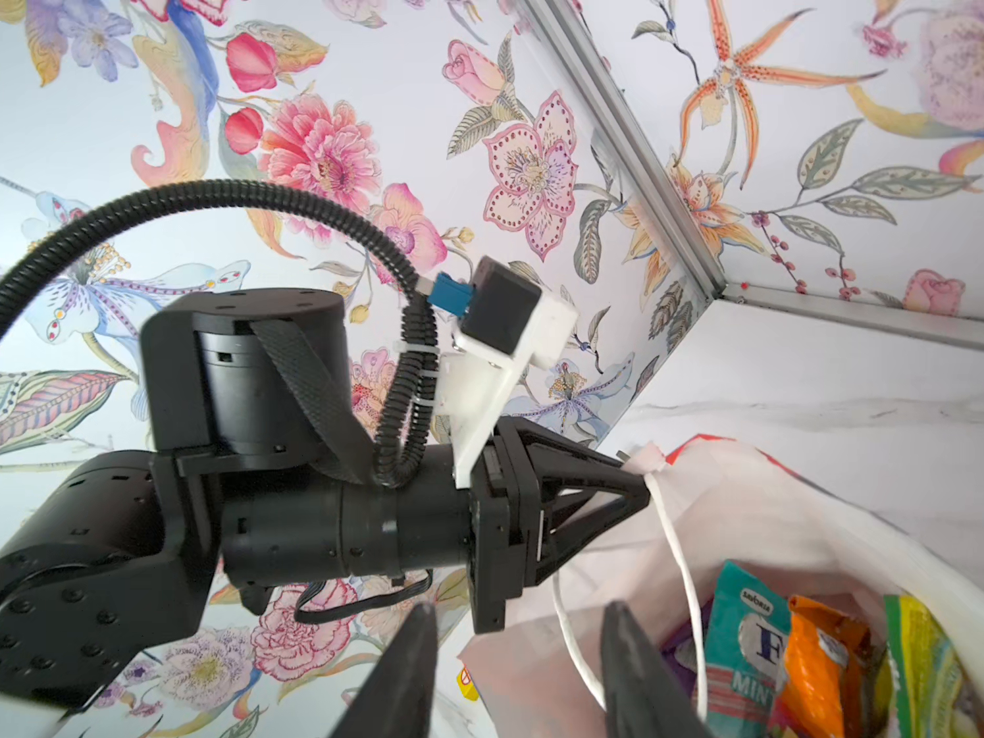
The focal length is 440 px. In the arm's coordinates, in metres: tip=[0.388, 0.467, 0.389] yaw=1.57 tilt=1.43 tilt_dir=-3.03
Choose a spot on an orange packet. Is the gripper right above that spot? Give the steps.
Orange packet: at (821, 684)
Where the gripper would land: below the image
Offset right in the image ≈ 0.024 m
Offset up in the image ≈ 0.047 m
Image right, in the arm's axes = (cos(yaw), sin(yaw)) = (cos(1.57), sin(1.57)) = (0.001, 1.000)
Image up, in the arm's axes = (-sin(yaw), cos(yaw)) = (-1.000, 0.001)
Move = offset right · image right + offset up · image up = 0.024 · (0.001, 1.000) + 0.047 · (-1.000, 0.001) = (-0.047, 0.024) m
Target = tip + move = (0.388, 0.467) + (-0.047, 0.024) = (0.341, 0.491) m
Distance to move = √((-0.047)² + 0.024²) = 0.053 m
Lined up (within 0.02 m)? 0.053 ≥ 0.02, so no
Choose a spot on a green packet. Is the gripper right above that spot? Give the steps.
Green packet: at (917, 684)
Where the gripper would land: below the image
Offset right in the image ≈ 0.061 m
Offset up in the image ≈ 0.049 m
Image right, in the arm's axes = (cos(yaw), sin(yaw)) = (cos(1.57), sin(1.57)) = (0.001, 1.000)
Image up, in the arm's axes = (-sin(yaw), cos(yaw)) = (-1.000, 0.001)
Move = offset right · image right + offset up · image up = 0.061 · (0.001, 1.000) + 0.049 · (-1.000, 0.001) = (-0.049, 0.061) m
Target = tip + move = (0.388, 0.467) + (-0.049, 0.061) = (0.339, 0.528) m
Distance to move = √((-0.049)² + 0.061²) = 0.078 m
Lined up (within 0.02 m)? 0.078 ≥ 0.02, so no
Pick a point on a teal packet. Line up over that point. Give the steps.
Teal packet: at (747, 656)
Where the gripper would land: below the image
Offset right in the image ≈ -0.012 m
Offset up in the image ≈ 0.079 m
Image right, in the arm's axes = (cos(yaw), sin(yaw)) = (cos(1.57), sin(1.57)) = (0.001, 1.000)
Image up, in the arm's axes = (-sin(yaw), cos(yaw)) = (-1.000, 0.001)
Move = offset right · image right + offset up · image up = -0.012 · (0.001, 1.000) + 0.079 · (-1.000, 0.001) = (-0.079, -0.012) m
Target = tip + move = (0.388, 0.467) + (-0.079, -0.012) = (0.309, 0.455) m
Distance to move = √((-0.079)² + (-0.012)²) = 0.080 m
Lined up before moving (within 0.02 m)? 0.080 ≥ 0.02, so no
